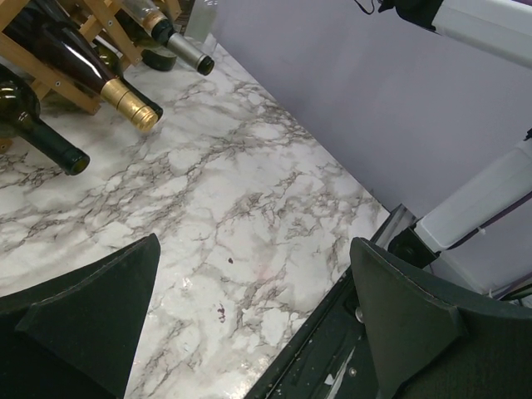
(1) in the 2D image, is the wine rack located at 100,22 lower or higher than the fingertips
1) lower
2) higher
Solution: 2) higher
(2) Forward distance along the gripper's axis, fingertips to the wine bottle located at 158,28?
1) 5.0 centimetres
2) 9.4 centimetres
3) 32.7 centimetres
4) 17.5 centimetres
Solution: 3) 32.7 centimetres
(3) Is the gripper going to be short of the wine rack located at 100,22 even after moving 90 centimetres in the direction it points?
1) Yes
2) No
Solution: 2) No
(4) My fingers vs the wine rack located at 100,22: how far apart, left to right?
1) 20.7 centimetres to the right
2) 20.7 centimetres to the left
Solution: 2) 20.7 centimetres to the left
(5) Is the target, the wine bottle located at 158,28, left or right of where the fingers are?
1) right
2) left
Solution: 2) left
